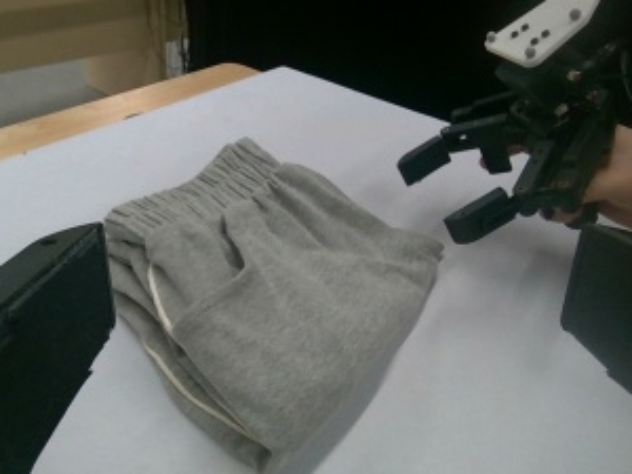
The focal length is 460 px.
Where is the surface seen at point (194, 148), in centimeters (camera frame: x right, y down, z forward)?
(-12.2, -8.9, 45.1)

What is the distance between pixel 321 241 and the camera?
12.86 inches

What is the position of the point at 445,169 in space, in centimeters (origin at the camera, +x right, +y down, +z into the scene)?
(13.5, -7.1, 48.8)

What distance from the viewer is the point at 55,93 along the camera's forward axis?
2.020 m

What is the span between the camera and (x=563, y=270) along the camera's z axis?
1.227ft

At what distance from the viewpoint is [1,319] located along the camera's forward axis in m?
0.058

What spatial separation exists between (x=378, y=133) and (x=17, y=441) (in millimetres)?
509

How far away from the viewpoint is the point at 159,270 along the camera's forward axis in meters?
0.247

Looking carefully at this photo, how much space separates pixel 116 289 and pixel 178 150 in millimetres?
210

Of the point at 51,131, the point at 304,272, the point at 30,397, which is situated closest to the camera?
the point at 30,397

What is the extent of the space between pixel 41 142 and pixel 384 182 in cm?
35.6

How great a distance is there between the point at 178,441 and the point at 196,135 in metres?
0.331

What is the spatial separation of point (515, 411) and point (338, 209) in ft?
0.558

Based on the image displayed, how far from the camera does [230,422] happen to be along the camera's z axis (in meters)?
0.221

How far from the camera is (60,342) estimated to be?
0.232 feet

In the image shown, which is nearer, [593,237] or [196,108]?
[593,237]

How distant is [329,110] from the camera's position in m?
0.567

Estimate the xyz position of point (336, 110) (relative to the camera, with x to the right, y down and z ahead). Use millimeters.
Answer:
(24, -157, 570)

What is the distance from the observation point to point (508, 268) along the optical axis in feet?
1.205

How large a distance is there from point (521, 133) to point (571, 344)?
14.5 centimetres

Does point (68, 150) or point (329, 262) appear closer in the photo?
point (329, 262)

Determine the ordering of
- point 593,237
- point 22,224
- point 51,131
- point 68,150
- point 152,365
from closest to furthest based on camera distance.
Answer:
point 593,237 < point 152,365 < point 22,224 < point 68,150 < point 51,131

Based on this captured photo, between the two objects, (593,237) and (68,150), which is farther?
(68,150)
